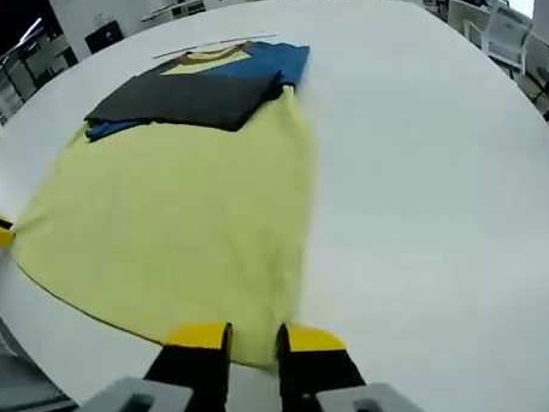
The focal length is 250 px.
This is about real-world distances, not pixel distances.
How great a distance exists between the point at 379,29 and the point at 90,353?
619 mm

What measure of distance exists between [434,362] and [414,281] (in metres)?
0.047

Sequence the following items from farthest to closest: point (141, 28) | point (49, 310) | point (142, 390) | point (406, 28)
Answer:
point (141, 28), point (406, 28), point (49, 310), point (142, 390)

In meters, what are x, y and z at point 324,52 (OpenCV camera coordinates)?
(0.077, -0.221, 0.315)

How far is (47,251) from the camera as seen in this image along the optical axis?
0.553 feet

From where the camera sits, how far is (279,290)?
12.9cm

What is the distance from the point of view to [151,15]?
1.798 metres

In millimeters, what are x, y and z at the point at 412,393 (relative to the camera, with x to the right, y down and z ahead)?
(70, 90, 85)

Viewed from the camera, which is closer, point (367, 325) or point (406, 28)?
point (367, 325)

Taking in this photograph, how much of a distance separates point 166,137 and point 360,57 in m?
0.275

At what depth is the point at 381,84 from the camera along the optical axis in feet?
0.794

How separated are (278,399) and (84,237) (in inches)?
7.58

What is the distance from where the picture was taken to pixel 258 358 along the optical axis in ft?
0.356

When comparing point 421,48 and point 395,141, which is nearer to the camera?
point 395,141

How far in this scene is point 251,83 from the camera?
10.17 inches

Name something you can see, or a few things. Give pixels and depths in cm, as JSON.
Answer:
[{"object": "white round desk", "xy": [443, 174], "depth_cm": 15.9}]

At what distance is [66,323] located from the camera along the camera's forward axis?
0.125 m

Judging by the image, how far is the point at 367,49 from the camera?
1.024ft
